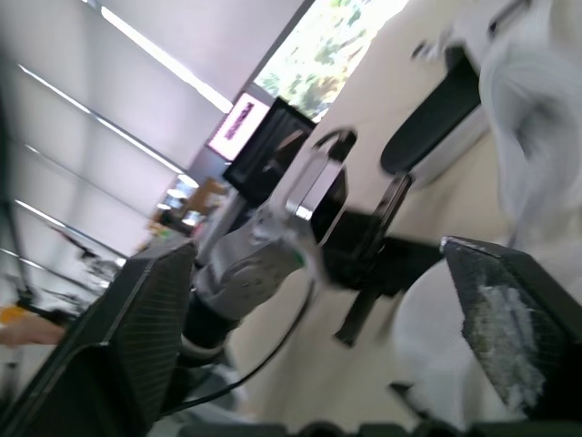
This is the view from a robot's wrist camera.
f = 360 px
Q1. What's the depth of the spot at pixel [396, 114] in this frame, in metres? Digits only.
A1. 0.438

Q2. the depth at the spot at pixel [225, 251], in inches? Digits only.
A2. 11.8

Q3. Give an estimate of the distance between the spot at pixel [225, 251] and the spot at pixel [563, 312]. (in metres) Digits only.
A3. 0.260

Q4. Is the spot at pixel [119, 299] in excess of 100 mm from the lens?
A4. no

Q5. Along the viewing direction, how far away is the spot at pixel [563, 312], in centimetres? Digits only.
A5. 6.0

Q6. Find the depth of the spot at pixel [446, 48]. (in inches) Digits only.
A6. 12.5

